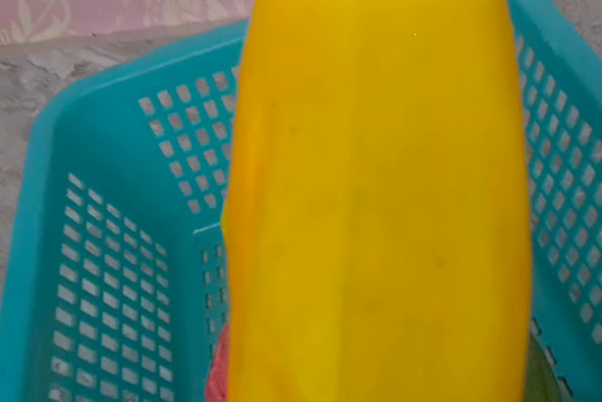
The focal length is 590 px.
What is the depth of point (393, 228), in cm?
7.9
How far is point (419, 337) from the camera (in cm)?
7.7
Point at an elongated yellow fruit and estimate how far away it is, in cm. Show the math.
Location: (375, 225)
Endpoints: (228, 266), (529, 266)
Apparent span = 529 - 228 = 301 px
Actual span ~ 4.4 cm
Depth = focal length * actual span / apparent span = 590 * 4.4 / 301 = 8.6 cm
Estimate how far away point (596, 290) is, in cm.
28.4
